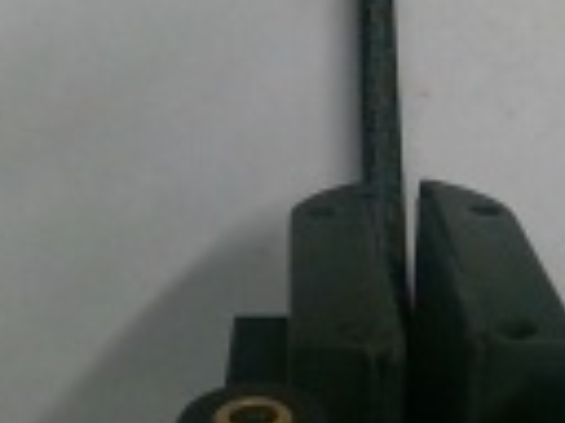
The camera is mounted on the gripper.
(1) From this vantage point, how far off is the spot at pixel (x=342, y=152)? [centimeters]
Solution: 12.3 centimeters
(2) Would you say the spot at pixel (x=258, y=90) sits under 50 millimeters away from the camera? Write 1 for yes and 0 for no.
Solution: 0
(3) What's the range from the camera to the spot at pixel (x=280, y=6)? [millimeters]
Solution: 129 millimeters
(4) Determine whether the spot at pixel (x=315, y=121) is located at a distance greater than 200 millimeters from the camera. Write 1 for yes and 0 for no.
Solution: 0
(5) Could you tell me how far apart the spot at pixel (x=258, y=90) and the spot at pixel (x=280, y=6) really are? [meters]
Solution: 0.013 meters
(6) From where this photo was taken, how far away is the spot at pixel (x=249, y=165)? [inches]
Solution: 4.8 inches
